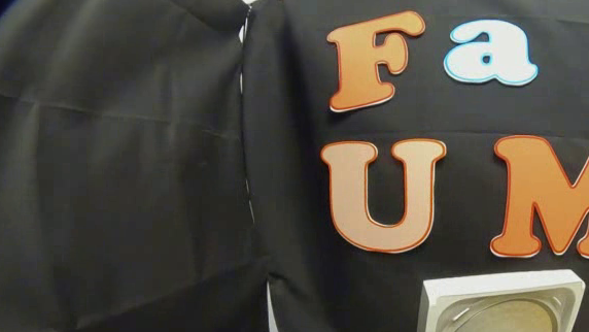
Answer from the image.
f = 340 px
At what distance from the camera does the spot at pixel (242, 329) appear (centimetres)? roughly 77.3 centimetres
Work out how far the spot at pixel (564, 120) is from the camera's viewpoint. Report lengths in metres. roughly 0.565 metres
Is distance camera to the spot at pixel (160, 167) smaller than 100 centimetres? yes
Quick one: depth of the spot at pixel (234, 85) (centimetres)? roughly 103.1 centimetres
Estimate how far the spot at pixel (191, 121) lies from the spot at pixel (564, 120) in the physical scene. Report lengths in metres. roughly 0.908 metres
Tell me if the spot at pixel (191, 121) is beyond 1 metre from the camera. no
